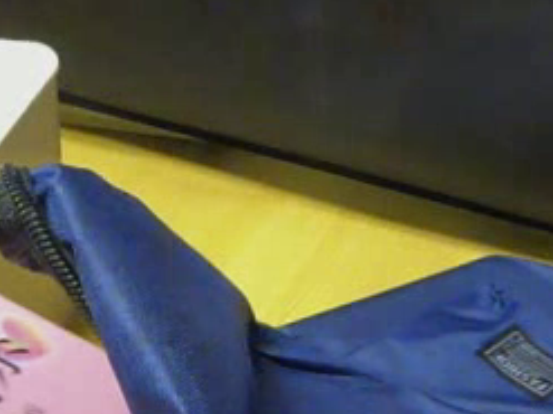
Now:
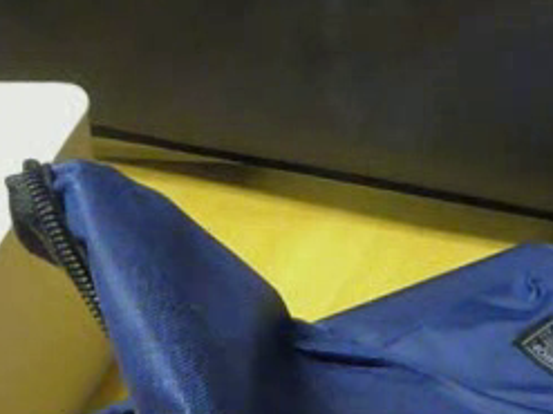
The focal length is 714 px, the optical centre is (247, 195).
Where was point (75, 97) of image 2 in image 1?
[44, 60]
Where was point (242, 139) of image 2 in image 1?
[207, 116]
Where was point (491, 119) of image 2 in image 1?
[463, 116]
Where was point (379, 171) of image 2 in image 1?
[342, 159]
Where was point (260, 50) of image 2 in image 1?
[235, 27]
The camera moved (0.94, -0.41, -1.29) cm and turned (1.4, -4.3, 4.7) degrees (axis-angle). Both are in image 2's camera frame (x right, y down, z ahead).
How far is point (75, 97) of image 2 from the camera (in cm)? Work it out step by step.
In image 1: (44, 60)
Lens distortion: too large to triangulate
Estimated depth ~ 41.9 cm
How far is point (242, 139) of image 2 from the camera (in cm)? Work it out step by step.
In image 1: (207, 116)
Lens distortion: too large to triangulate
Estimated depth ~ 61.4 cm
